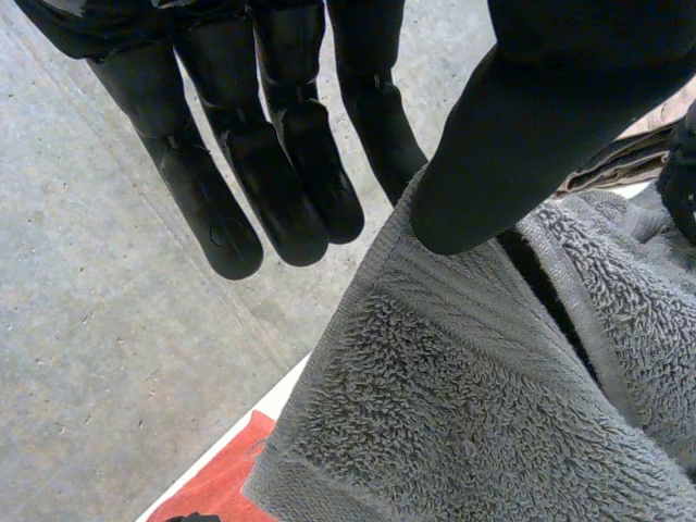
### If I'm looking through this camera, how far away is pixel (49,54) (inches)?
around 23.0in

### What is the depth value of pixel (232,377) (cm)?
around 67.1cm

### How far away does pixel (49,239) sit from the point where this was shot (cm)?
around 56.5cm

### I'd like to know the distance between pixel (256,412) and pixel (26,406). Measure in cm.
around 29.0cm

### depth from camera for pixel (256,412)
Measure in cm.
around 62.9cm

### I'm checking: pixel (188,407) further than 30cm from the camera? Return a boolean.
true

